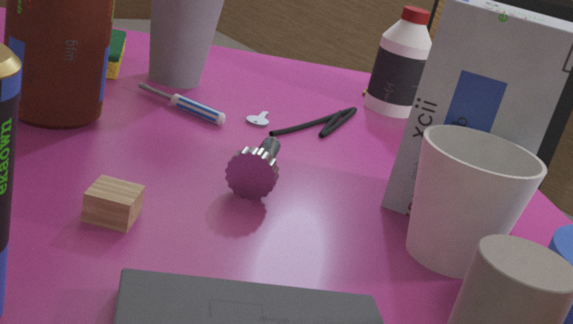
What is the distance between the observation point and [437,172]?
17.55 inches

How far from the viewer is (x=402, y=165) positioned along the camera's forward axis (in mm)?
530

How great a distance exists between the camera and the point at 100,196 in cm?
42.1

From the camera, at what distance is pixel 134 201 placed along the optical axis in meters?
0.43

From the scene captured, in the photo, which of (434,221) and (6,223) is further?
(434,221)

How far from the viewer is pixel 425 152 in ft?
1.50

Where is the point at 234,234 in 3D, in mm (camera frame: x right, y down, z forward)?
(-35, 49, 456)

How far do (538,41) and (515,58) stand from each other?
0.062 ft

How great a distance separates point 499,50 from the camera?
0.48 m

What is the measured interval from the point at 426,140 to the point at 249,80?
1.175 ft

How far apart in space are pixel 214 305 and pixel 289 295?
46 millimetres

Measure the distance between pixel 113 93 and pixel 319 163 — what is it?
0.685 feet

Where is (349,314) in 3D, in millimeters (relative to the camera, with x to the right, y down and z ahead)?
(35, 85, 377)

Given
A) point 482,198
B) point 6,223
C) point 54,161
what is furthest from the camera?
point 54,161

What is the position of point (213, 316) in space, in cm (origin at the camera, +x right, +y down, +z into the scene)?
(-3.8, 7.9, 34.9)

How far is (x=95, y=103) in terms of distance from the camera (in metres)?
0.55

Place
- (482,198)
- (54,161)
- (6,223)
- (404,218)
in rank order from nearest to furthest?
1. (6,223)
2. (482,198)
3. (54,161)
4. (404,218)

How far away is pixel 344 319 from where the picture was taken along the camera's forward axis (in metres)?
0.37

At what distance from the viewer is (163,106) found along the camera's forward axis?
2.103 ft

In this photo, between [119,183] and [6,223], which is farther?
[119,183]

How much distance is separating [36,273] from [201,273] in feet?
0.30

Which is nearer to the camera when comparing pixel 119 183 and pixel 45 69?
pixel 119 183

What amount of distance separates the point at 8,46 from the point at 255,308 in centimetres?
30.0
